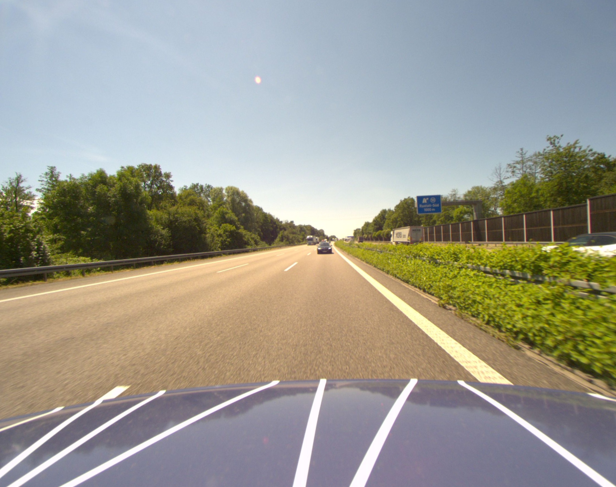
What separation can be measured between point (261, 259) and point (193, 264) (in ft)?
19.5

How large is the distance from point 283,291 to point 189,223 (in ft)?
86.6

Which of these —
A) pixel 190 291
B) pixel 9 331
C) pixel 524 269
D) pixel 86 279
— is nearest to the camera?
pixel 524 269

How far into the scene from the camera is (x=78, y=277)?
16.0 metres

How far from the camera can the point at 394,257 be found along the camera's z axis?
14429mm

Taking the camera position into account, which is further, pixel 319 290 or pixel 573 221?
pixel 573 221

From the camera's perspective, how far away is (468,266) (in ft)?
24.7

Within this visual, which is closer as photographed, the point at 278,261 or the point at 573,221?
the point at 278,261

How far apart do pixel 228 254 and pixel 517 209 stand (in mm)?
39340

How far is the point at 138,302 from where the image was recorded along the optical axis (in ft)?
27.5

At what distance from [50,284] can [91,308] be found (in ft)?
26.4

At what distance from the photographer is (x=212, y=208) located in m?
76.4

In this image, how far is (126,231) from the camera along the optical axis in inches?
894

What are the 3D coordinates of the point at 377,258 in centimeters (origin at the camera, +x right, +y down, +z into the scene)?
(453, 98, 1685)

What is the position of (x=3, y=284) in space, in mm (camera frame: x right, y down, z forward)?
(-14912, 2045, 14145)

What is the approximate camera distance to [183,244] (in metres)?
30.6

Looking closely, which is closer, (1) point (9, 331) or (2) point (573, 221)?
(1) point (9, 331)

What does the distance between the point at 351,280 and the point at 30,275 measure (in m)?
14.4

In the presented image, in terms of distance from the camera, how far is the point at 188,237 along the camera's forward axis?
31.6 m

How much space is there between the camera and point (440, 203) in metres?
42.6

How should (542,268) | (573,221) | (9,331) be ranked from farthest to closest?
(573,221) → (9,331) → (542,268)

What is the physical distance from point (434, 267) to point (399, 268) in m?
1.74

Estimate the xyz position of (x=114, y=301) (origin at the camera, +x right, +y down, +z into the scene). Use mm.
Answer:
(-5890, 1792, 8611)
